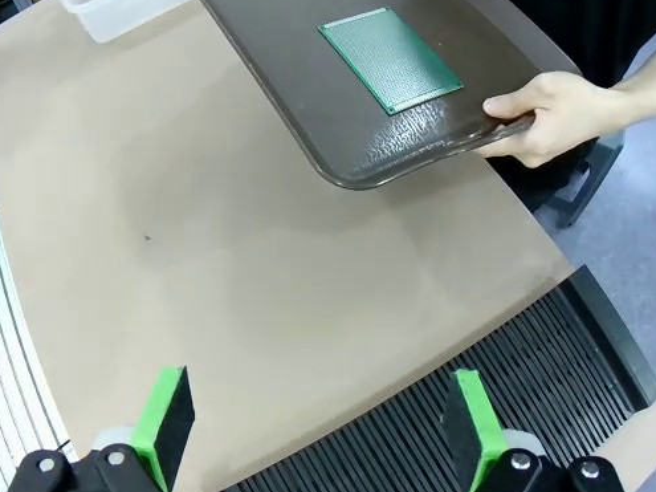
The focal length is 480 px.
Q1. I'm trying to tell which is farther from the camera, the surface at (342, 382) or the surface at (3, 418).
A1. surface at (3, 418)

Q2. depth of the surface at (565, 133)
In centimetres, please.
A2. 37.5

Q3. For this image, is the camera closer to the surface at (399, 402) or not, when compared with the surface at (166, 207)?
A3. Yes.

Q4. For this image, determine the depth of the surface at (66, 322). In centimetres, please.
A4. 49.4

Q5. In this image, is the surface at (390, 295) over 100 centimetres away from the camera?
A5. No.

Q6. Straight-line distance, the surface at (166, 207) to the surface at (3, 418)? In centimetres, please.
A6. 41.7

